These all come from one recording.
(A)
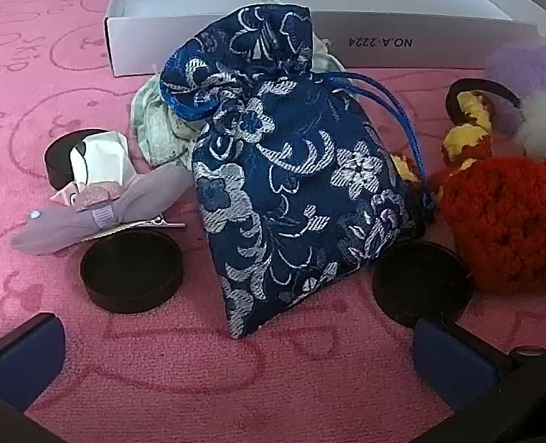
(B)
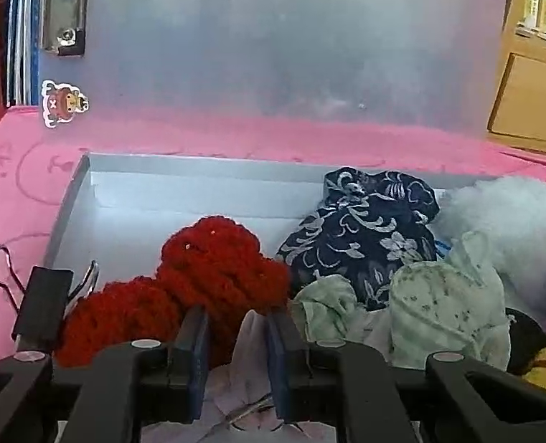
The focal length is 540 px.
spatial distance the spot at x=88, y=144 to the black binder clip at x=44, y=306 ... 0.175 meters.
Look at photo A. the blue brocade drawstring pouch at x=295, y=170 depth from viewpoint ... 0.156 meters.
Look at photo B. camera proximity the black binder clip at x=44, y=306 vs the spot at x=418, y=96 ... The black binder clip at x=44, y=306.
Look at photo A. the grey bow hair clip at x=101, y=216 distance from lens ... 0.171 meters.
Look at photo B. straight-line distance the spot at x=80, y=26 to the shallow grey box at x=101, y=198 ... 0.113 meters.
